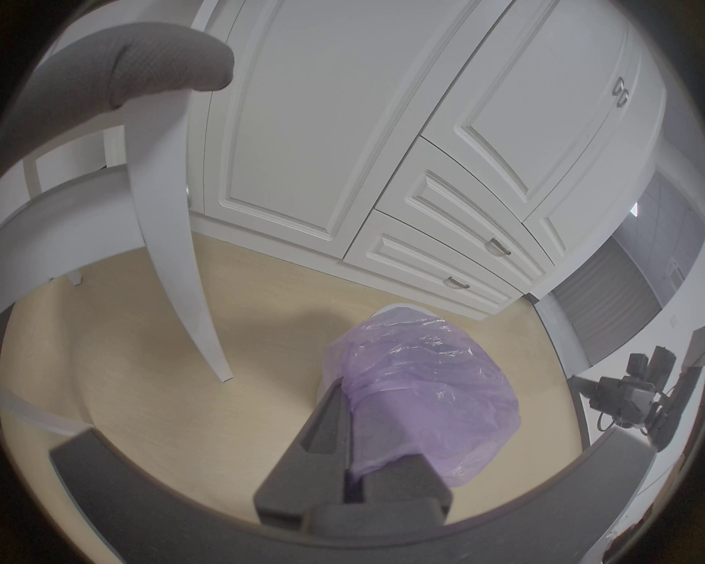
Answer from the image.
From the viewpoint of this photo, point (499, 268) is fifty-five centimetres away.
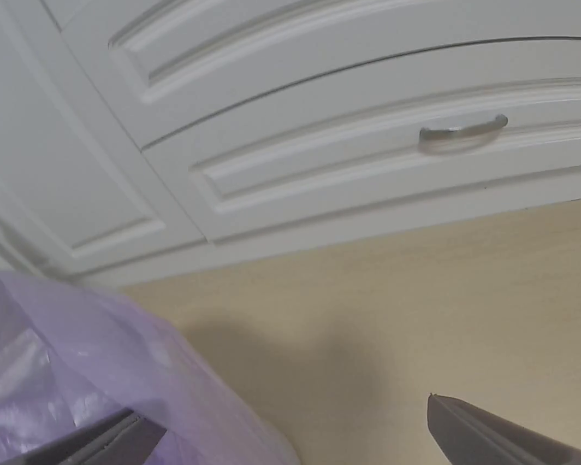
From the viewpoint of this photo, point (307, 223) is forty-four centimetres away.
